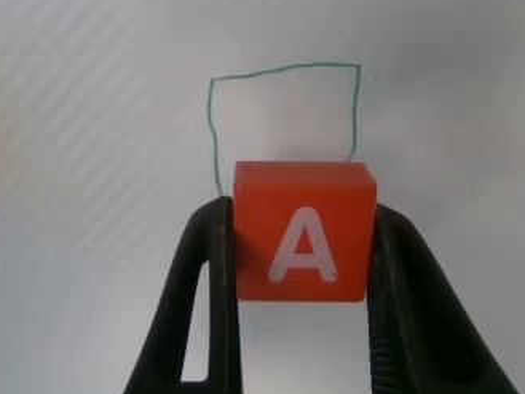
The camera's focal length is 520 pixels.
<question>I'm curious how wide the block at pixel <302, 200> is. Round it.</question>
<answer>3 cm or so.</answer>
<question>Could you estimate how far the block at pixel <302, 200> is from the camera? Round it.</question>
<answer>Maybe 11 cm.</answer>
